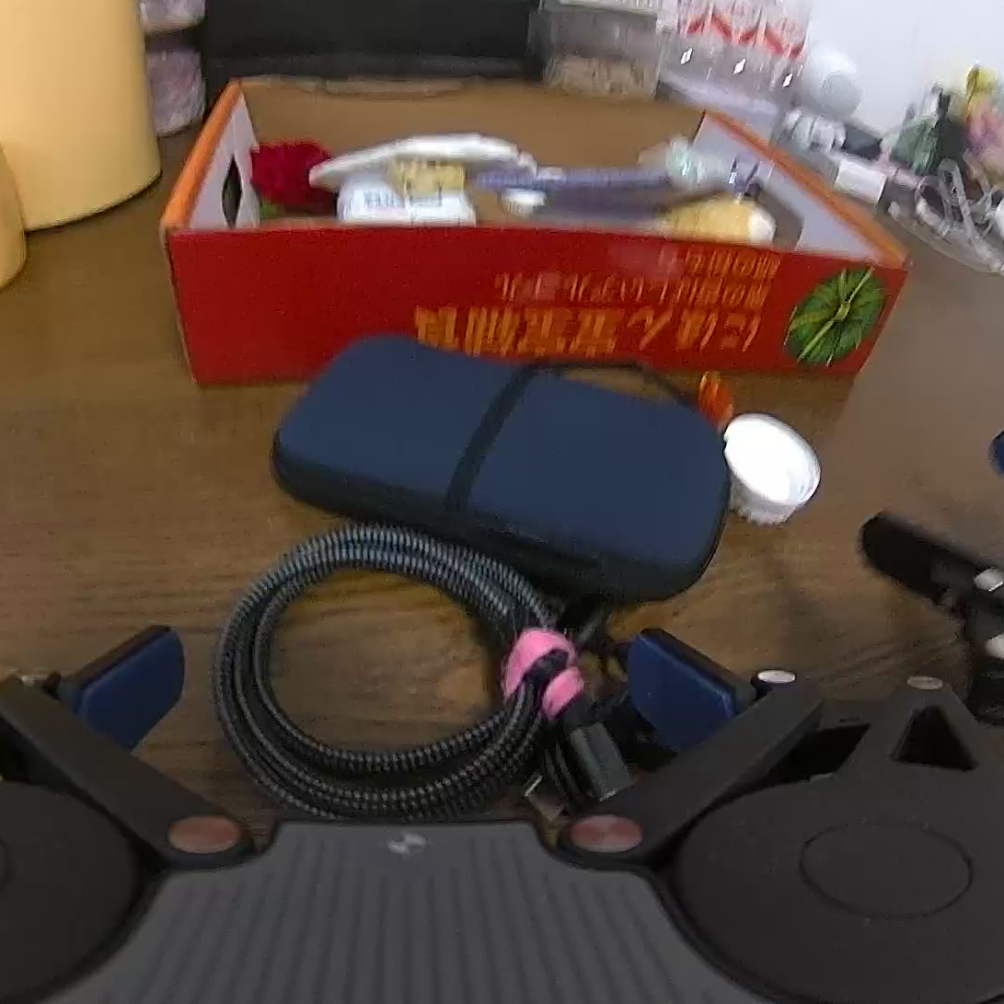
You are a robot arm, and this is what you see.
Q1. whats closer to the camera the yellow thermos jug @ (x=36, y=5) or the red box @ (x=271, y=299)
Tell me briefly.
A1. the red box

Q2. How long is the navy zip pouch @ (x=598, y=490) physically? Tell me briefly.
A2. Best guess, 14.4 cm.

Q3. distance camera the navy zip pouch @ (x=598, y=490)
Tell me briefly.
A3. Approximately 19.0 cm.

